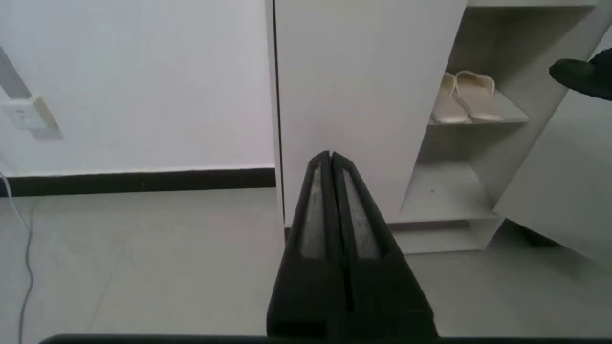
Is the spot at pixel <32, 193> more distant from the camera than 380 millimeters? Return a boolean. true
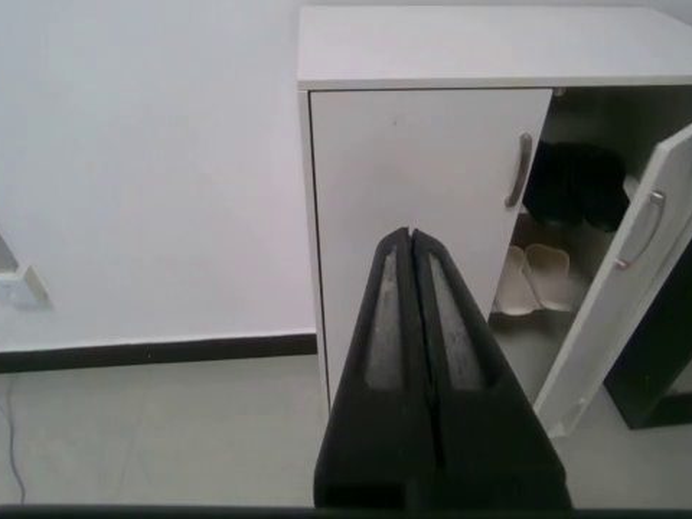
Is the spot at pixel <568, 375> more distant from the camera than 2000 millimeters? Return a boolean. false
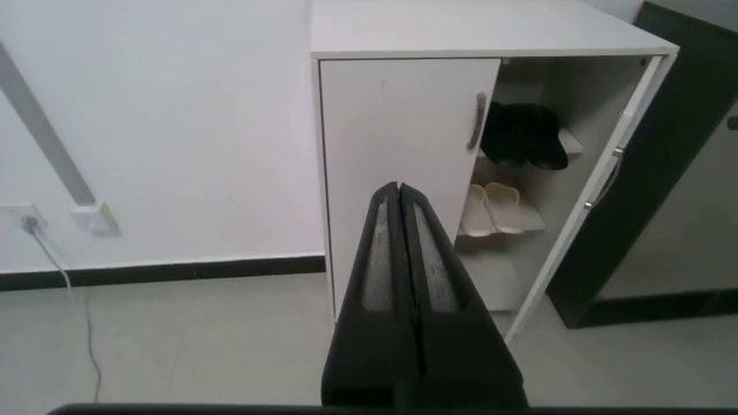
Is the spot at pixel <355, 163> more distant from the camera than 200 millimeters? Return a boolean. true
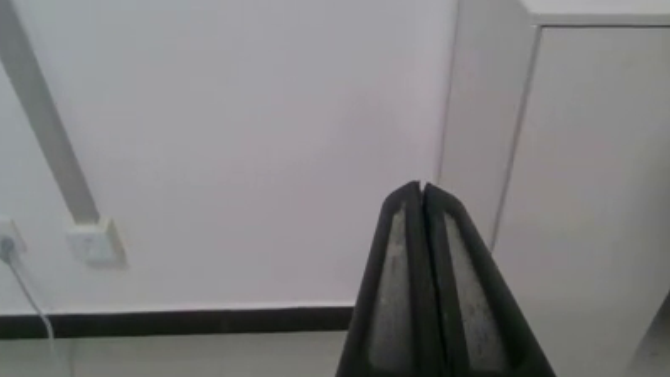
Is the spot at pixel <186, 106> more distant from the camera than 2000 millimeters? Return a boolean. false
